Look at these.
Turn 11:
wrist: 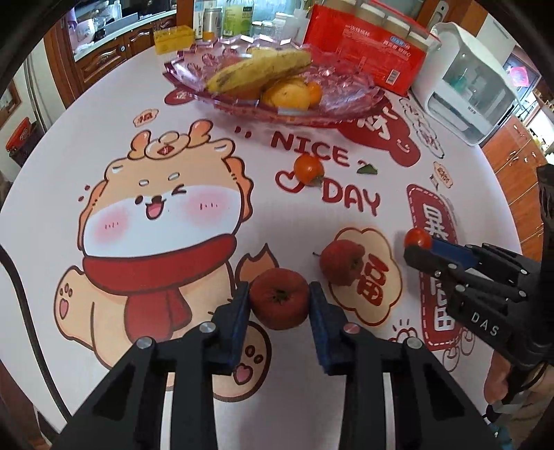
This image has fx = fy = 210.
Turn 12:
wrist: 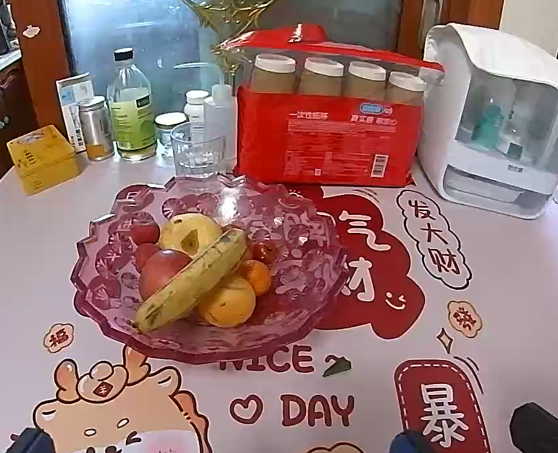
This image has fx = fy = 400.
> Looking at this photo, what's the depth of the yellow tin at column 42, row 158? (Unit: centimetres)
58.2 cm.
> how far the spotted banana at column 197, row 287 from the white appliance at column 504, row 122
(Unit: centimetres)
56.1 cm.
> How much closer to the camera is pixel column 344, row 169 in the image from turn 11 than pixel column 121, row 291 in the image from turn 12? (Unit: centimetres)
16.0 cm.
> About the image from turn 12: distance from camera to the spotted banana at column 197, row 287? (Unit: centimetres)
33.2 cm.
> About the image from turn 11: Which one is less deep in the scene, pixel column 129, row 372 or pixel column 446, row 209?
Pixel column 129, row 372.
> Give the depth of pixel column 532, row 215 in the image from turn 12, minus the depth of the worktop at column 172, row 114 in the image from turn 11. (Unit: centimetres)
42.5 cm.
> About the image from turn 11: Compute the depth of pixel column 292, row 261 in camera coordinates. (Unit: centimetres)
16.9 cm.
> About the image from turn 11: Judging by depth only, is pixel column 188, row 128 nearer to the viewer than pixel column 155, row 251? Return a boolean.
False
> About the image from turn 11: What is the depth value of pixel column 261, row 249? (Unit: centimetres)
16.9 cm.
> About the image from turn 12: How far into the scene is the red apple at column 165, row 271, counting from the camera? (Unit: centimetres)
36.2 cm.
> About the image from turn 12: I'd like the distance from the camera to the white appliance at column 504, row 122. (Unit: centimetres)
57.2 cm.
